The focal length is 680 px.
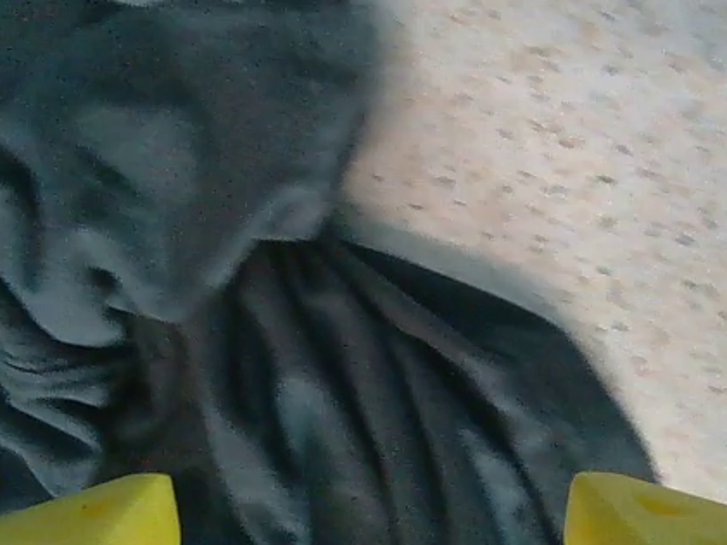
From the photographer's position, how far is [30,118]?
17.2 cm

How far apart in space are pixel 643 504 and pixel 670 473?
12.0 centimetres

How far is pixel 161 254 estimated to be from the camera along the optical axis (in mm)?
174

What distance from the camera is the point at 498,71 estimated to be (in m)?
0.192

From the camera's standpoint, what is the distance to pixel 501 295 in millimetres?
198

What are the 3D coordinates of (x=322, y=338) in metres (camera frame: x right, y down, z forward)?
(-0.012, 0.018, 0.189)

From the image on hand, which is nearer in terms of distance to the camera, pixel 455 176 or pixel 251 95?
pixel 251 95

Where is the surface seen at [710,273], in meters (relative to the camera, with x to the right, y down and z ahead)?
(0.090, 0.000, 0.174)

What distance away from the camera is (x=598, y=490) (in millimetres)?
83

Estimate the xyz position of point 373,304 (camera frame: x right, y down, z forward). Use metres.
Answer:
(0.003, 0.009, 0.196)

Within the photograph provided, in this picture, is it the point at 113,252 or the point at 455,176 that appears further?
the point at 455,176

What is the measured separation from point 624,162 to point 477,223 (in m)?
0.044

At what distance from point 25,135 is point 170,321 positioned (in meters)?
0.061

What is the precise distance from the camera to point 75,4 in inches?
7.62

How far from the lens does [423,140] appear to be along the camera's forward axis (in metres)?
0.204

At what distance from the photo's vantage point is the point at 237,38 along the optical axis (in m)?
0.176

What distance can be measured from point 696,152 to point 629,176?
1.7 centimetres

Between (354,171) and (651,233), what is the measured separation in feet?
0.293

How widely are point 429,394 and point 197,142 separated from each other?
0.295 feet

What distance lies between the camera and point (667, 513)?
3.03 inches

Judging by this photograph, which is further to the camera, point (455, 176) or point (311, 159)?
point (455, 176)
